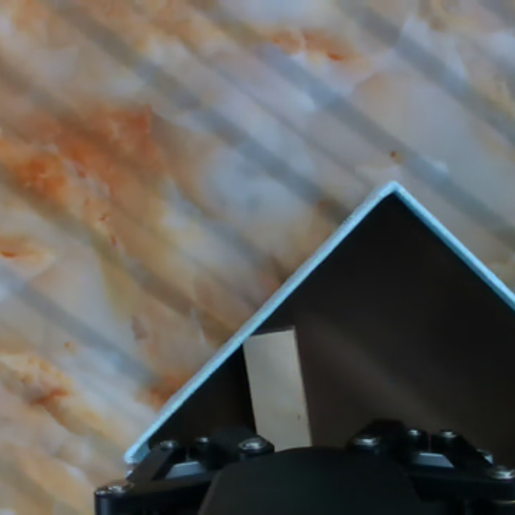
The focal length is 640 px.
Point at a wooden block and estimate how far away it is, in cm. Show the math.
Location: (272, 352)
Opposite edges: (250, 395), (303, 387)
Apparent size = sqrt((303 - 250)^2 + (395 - 387)^2) = 54 px
Real size ≈ 2.4 cm
Depth = focal length * real size / apparent size = 640 * 2.4 / 54 = 28.4 cm
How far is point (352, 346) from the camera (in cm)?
30.8
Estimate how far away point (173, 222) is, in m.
0.307
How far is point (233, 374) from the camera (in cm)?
30.8
